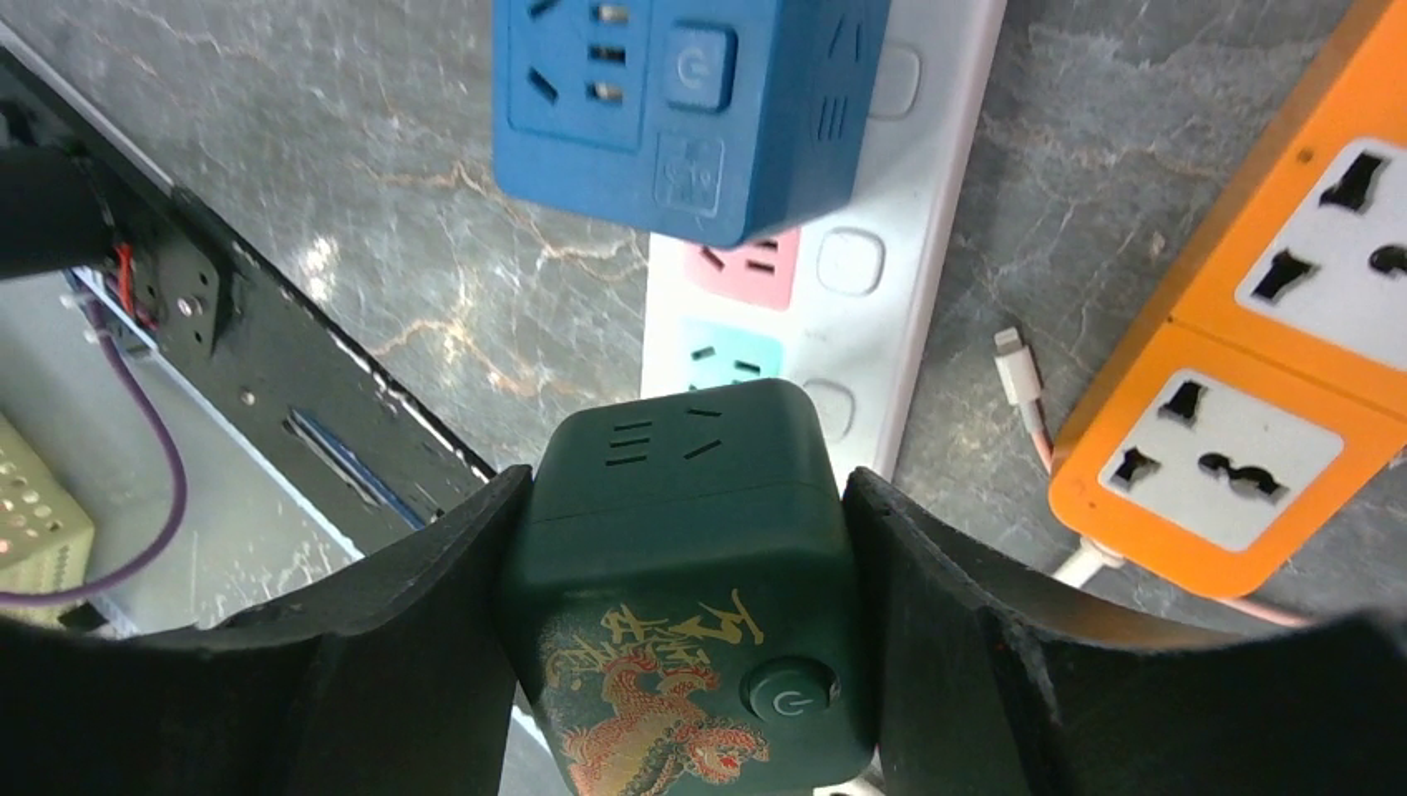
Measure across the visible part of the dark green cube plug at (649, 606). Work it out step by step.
Actual size ≈ 5.4 cm
Endpoints: (501, 630), (857, 574)
Apparent size = sqrt((857 - 501)^2 + (630 - 574)^2) = 360 px
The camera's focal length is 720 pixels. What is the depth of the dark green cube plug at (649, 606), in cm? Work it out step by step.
Distance from the camera = focal length * actual size / apparent size = 720 * 5.4 / 360 = 10.8 cm
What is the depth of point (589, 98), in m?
0.13
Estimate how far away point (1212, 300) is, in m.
0.15
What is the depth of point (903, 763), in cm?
10.8
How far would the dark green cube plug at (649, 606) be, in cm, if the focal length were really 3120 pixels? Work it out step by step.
Distance from the camera = focal length * actual size / apparent size = 3120 * 5.4 / 360 = 46.8 cm
